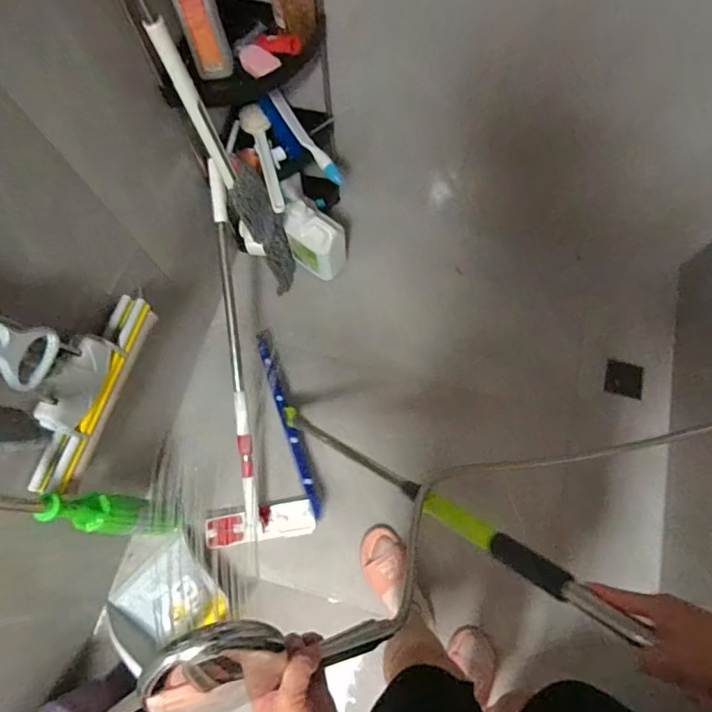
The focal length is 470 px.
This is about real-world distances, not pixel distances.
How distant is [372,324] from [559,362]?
1.905 ft

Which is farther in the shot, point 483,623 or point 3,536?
point 483,623

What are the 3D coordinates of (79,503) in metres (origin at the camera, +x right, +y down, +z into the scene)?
(-0.504, 0.270, 0.866)

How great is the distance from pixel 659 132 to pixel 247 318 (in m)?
1.200

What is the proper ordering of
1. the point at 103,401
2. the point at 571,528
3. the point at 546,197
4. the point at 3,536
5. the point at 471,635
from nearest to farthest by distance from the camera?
the point at 103,401 → the point at 3,536 → the point at 471,635 → the point at 571,528 → the point at 546,197

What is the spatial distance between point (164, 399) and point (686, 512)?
4.501ft

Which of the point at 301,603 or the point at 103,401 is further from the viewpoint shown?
the point at 301,603

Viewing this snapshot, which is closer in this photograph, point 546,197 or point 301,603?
point 301,603

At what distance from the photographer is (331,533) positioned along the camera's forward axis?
1286mm

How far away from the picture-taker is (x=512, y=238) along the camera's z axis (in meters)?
1.489

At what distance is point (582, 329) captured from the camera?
1.444 metres

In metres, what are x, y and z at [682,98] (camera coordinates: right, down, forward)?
(0.771, -0.608, 1.122)

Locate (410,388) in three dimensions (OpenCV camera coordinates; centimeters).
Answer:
(17.2, 10.1, 149.1)

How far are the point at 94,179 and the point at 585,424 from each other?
134.2cm

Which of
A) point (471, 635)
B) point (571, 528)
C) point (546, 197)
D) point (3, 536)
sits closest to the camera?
point (3, 536)

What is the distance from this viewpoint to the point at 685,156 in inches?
46.97

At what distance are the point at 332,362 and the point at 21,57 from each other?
101.8 centimetres

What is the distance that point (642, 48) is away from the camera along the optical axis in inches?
43.56

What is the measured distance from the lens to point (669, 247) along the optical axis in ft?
4.441

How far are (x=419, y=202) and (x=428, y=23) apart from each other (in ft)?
1.691

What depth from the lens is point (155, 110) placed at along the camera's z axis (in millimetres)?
1050

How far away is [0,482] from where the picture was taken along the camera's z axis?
82.0 centimetres

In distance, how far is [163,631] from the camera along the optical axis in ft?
3.770
